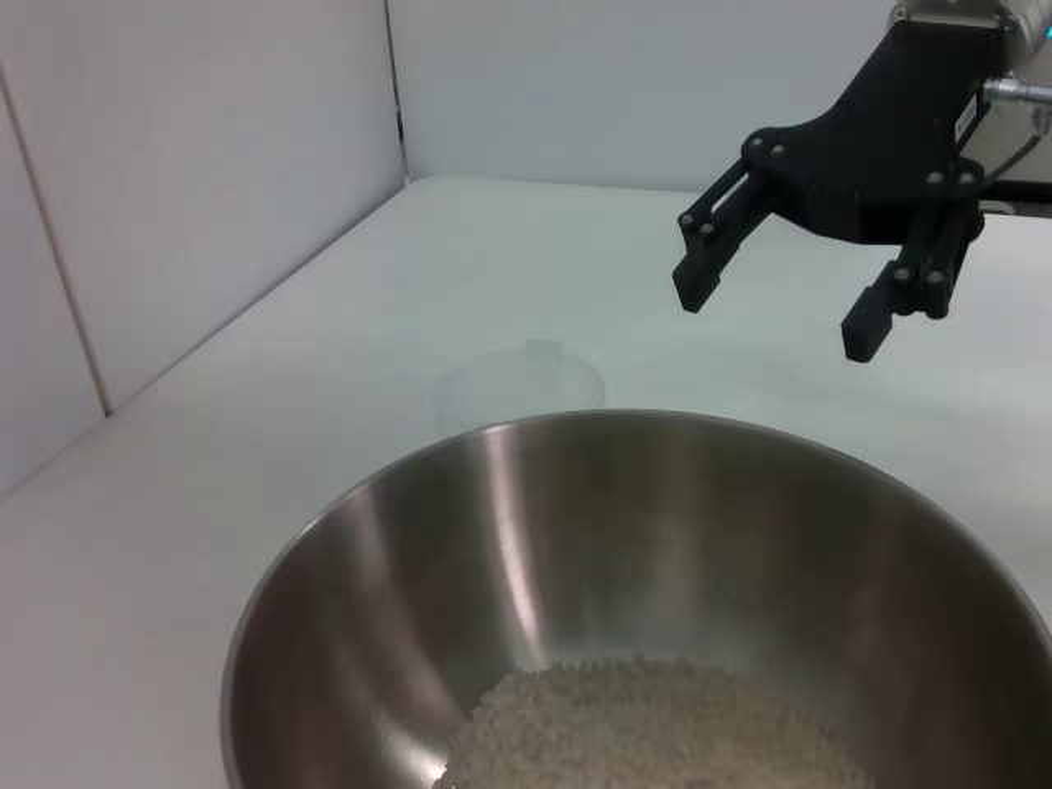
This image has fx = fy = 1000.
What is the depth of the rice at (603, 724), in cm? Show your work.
Real size ~ 12.1 cm
Edges: (467, 724), (817, 724)
Size in pixels = 817 - 467 = 350 px
Depth = focal length * real size / size in pixels = 1000 * 12.1 / 350 = 34.6 cm
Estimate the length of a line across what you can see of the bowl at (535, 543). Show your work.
Real size ~ 22.0 cm
Edges: (252, 599), (1026, 599)
Size in pixels = 1026 - 252 = 774 px
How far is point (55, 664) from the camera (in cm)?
40.3
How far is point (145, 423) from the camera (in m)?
0.552
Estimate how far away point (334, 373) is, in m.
0.587
